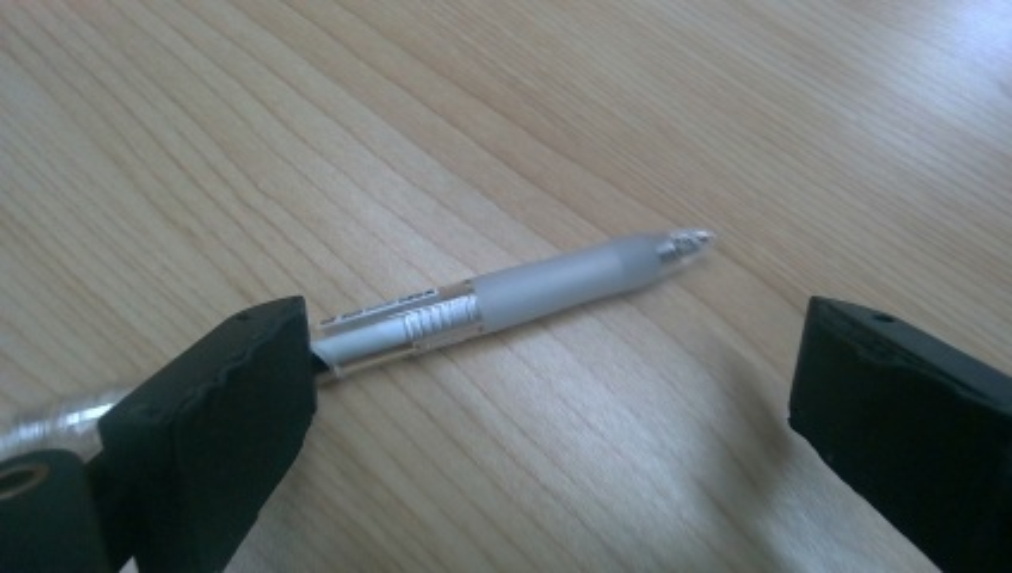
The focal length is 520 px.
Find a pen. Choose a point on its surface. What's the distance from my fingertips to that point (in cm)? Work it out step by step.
Where the fingertips would meet: pixel (546, 316), depth: about 11.2 cm
Pen: pixel (526, 292), depth: about 10.4 cm
Forward = object depth - fingertip depth = 10.4 - 11.2 = -0.8 cm
Right of the fingertips: about -0.5 cm
Down from the fingertips: about -0.5 cm
Total distance = sqrt(forward^2 + right^2 + down^2) = sqrt((-0.8)^2 + (-0.5)^2 + (-0.5)^2) = 1.1 cm
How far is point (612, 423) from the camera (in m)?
0.103
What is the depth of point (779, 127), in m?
0.133
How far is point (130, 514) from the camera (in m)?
0.055
